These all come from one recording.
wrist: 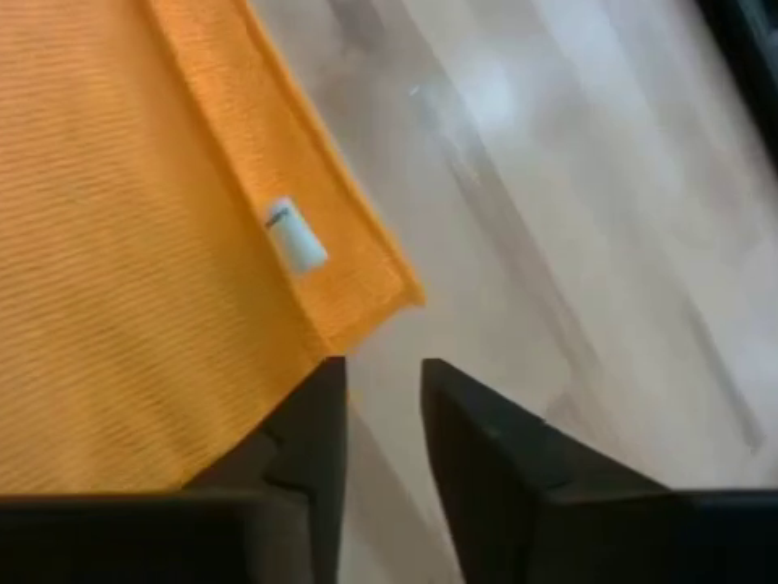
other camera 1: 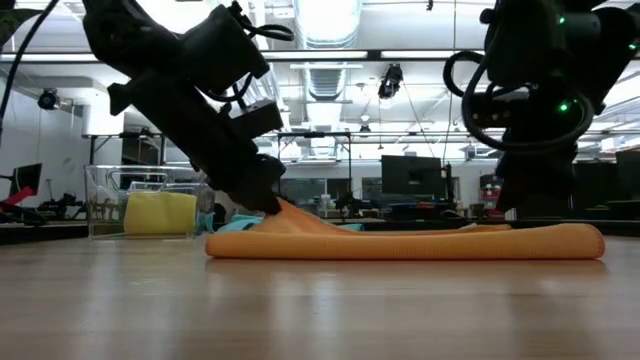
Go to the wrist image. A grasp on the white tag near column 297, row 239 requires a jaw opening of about 0.010m.
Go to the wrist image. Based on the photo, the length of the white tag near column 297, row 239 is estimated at 0.020m.
